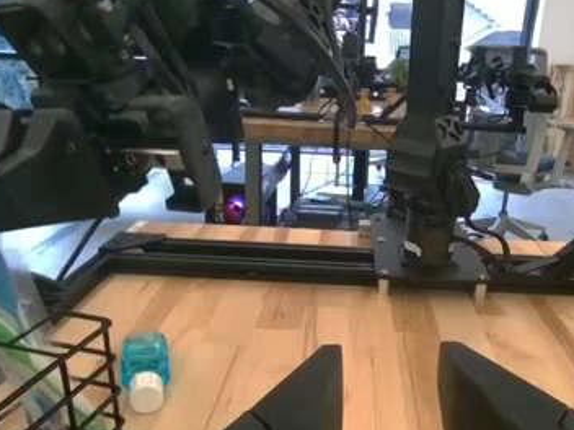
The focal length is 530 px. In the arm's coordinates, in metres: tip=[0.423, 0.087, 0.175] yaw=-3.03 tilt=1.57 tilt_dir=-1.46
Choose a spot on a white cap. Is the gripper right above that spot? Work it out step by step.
White cap: pixel (145, 383)
Where the gripper would land: below the picture
Error right in the picture ≈ -0.150 m
Error up in the picture ≈ 0.227 m
Picture right, in the arm's axes = (cos(yaw), sin(yaw)) = (cos(-3.03), sin(-3.03)) = (-0.994, -0.111)
Picture up, in the arm's axes = (-sin(yaw), cos(yaw)) = (0.111, -0.994)
Move = error right * picture right + error up * picture up = -0.150 * (-0.994, -0.111) + 0.227 * (0.111, -0.994) = (0.174, -0.209) m
New position = tip + move = (0.423, 0.087) + (0.174, -0.209) = (0.597, -0.122) m
Length of the move = sqrt(0.174^2 + (-0.209)^2) = 0.272 m
Lined up (within 0.02 m)? 0.272 >= 0.02, so no
